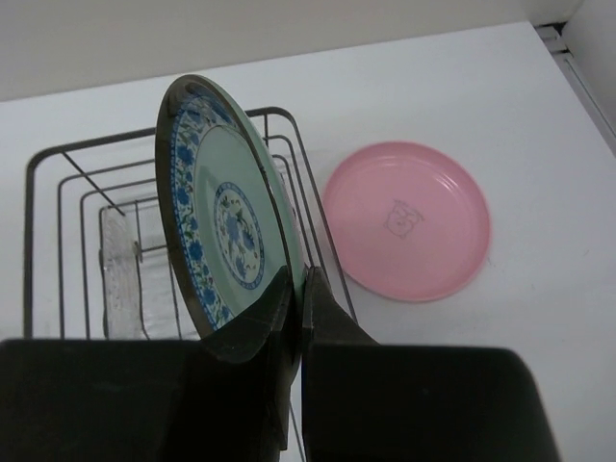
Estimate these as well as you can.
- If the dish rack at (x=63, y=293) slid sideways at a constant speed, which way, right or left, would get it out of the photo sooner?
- left
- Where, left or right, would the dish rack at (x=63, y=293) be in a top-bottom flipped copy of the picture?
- left
